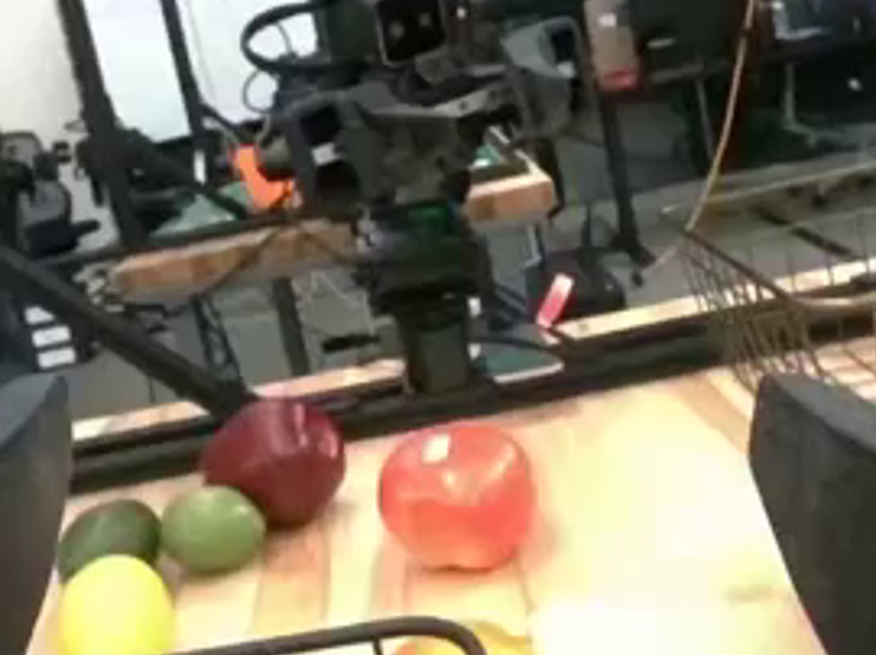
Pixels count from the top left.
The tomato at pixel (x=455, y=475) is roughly 77 mm across.
